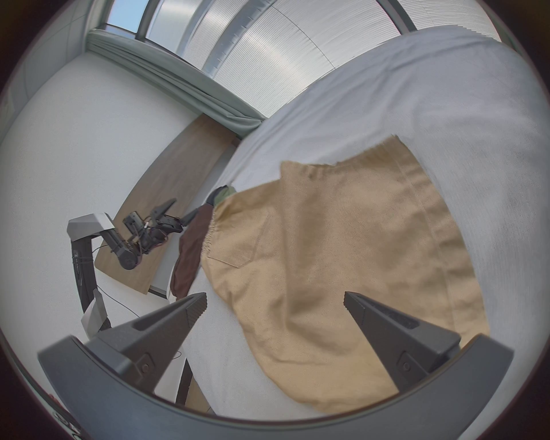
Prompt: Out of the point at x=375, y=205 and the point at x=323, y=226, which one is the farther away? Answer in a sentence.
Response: In this photo, of the point at x=375, y=205 and the point at x=323, y=226, the more distant one is the point at x=323, y=226.

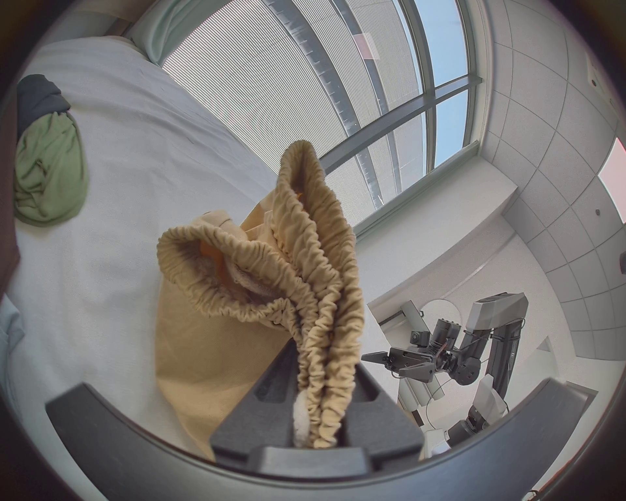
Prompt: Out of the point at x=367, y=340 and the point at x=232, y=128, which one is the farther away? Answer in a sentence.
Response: In this photo, of the point at x=367, y=340 and the point at x=232, y=128, the more distant one is the point at x=232, y=128.

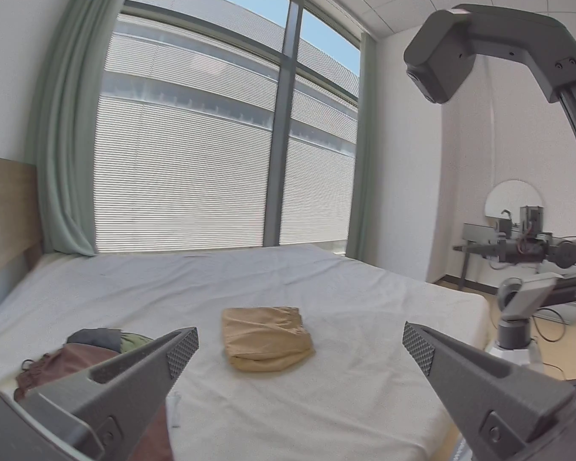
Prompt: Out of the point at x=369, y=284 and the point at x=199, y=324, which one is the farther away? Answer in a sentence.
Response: In this photo, of the point at x=369, y=284 and the point at x=199, y=324, the more distant one is the point at x=369, y=284.

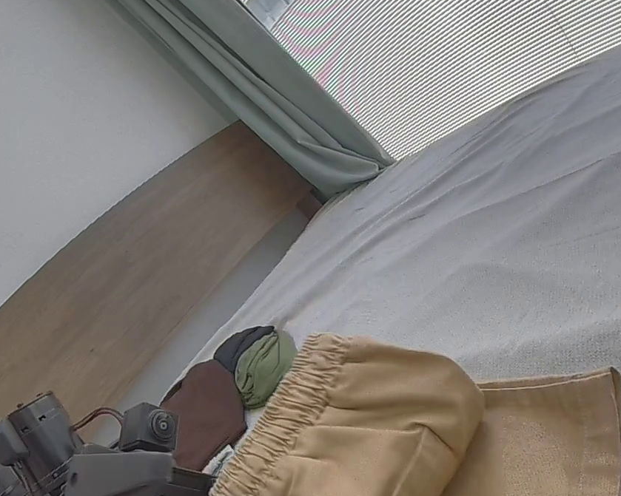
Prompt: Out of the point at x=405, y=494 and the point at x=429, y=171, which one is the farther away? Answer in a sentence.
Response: In this photo, of the point at x=405, y=494 and the point at x=429, y=171, the more distant one is the point at x=429, y=171.

